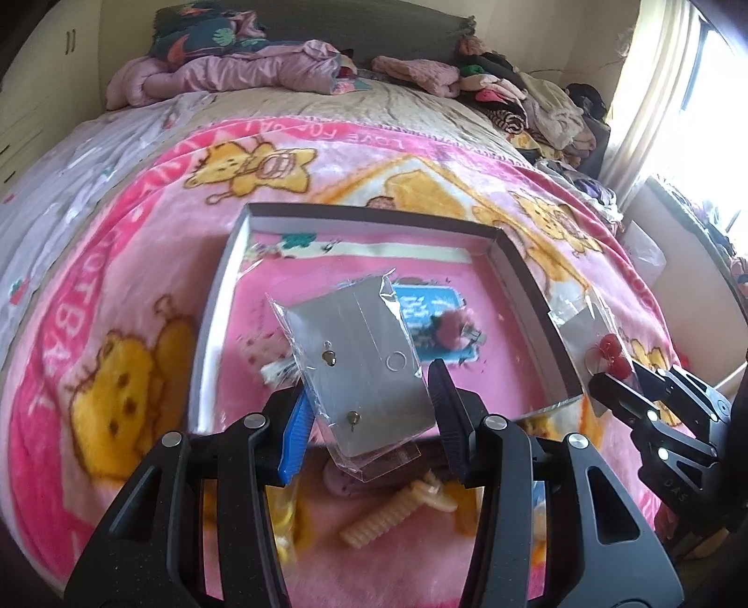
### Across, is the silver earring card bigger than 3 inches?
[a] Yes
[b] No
b

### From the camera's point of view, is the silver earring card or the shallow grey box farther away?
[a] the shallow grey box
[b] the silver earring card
a

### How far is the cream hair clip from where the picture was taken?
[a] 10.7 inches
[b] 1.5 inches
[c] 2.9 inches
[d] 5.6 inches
d

